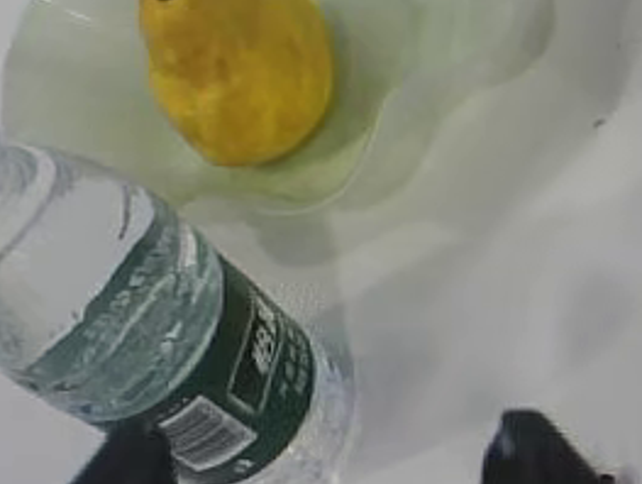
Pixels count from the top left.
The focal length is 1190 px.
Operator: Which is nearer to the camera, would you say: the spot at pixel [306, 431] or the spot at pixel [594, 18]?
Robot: The spot at pixel [306, 431]
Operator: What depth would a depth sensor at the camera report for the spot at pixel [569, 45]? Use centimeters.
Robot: Roughly 41.5 cm
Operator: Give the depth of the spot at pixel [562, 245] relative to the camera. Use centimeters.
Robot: Roughly 37.8 cm
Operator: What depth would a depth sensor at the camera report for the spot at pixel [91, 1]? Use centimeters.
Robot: Roughly 49.1 cm
